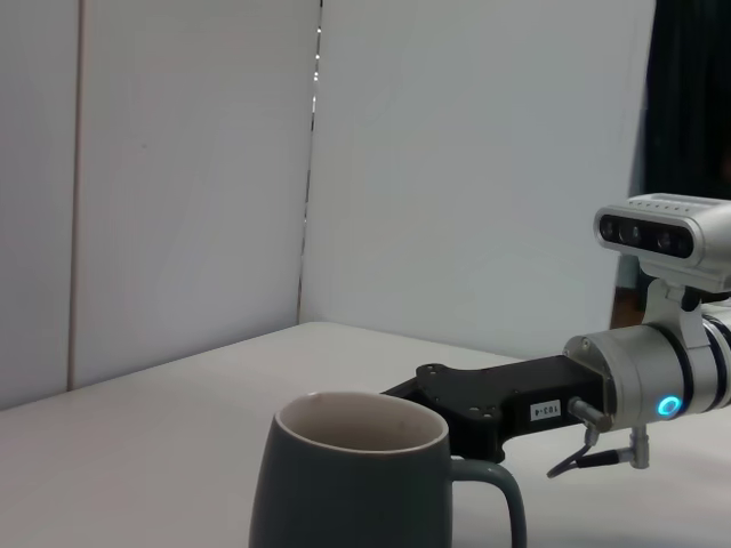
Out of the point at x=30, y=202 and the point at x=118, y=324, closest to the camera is the point at x=30, y=202.
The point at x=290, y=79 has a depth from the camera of 84.6 centimetres.
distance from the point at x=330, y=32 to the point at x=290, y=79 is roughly 10.8 centimetres
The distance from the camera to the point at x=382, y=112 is 89.1 centimetres.
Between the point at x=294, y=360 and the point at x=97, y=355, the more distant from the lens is the point at x=294, y=360.
